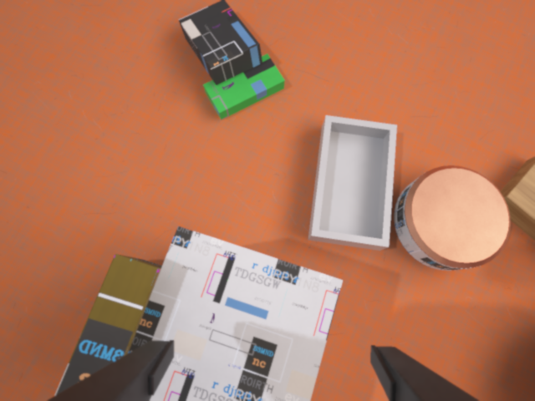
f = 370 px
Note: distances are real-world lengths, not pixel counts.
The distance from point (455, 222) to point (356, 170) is 9.1cm.
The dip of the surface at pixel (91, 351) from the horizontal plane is 13 degrees.
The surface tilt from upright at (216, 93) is 90 degrees.
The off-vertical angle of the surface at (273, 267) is 90 degrees.
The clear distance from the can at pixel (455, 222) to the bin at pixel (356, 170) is 0.9cm.
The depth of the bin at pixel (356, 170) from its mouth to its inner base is 1.8cm.
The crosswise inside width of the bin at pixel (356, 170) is 5.2cm.
